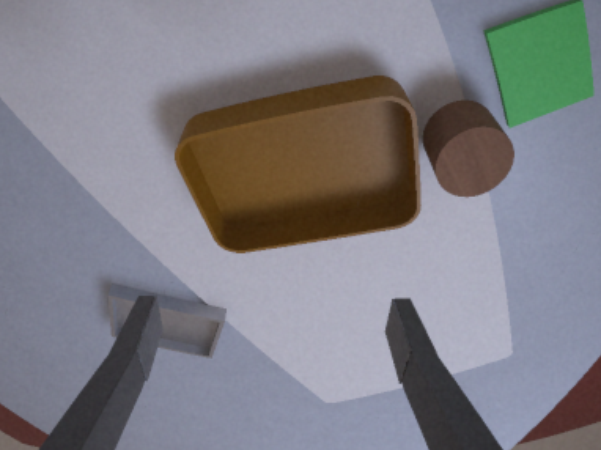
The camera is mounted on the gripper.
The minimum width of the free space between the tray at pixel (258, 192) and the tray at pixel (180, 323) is 0.103 metres.
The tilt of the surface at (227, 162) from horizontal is 0 degrees.
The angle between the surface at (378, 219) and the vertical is 0 degrees.
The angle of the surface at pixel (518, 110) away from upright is 90 degrees.
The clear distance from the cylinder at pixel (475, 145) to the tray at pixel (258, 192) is 0.008 metres.
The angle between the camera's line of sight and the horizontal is 46 degrees.
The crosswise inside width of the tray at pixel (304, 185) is 0.086 metres.
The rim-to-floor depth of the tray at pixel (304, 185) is 0.022 metres.
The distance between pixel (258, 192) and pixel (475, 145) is 0.134 metres.
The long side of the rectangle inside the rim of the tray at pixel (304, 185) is 0.124 metres.
